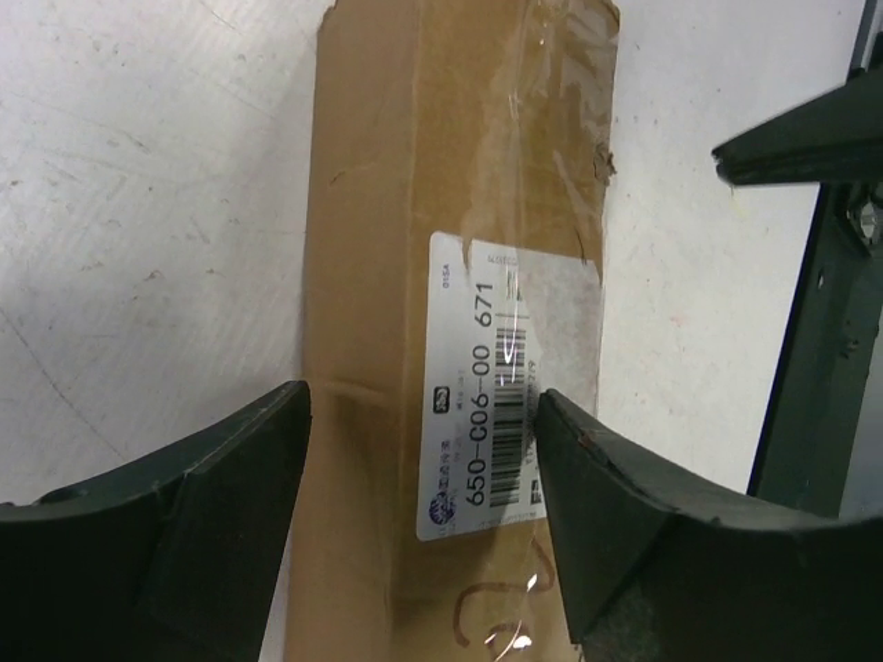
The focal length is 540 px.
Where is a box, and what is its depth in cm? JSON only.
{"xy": [464, 164], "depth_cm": 14.0}
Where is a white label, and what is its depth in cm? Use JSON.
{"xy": [479, 475], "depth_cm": 14.5}
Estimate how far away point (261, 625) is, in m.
0.113
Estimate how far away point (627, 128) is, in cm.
28.2
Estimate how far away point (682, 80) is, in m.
0.309
